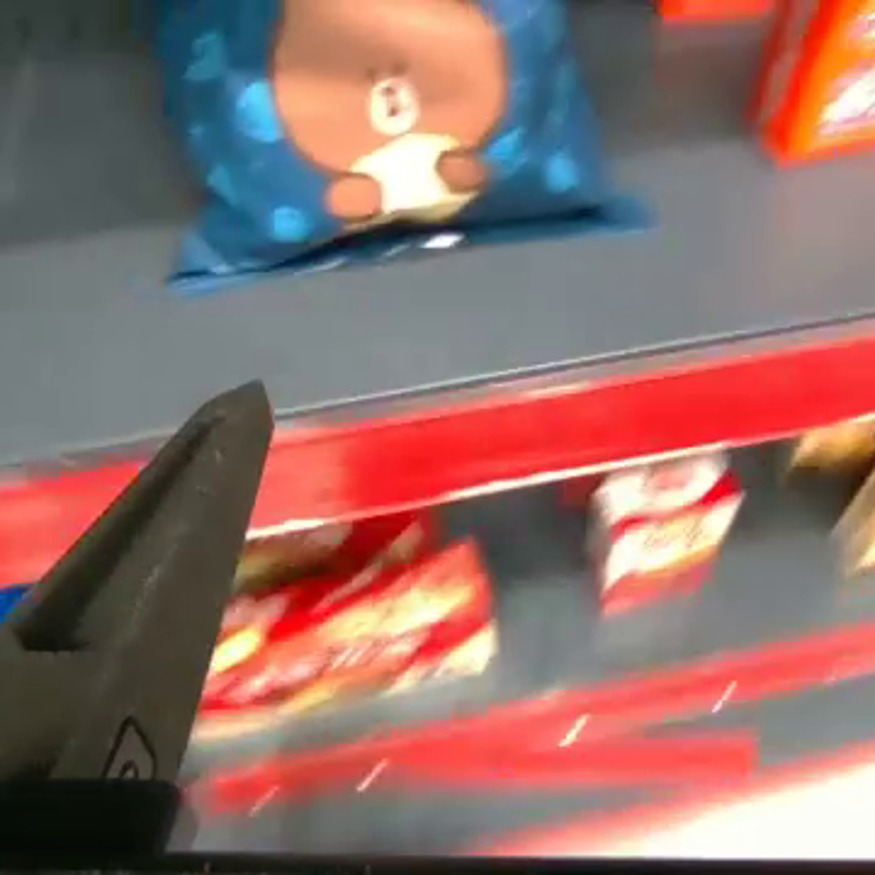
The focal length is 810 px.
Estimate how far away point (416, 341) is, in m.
0.34
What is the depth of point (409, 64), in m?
0.30
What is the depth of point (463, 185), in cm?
32.7
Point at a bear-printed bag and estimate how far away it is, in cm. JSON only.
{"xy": [385, 120], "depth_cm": 30.7}
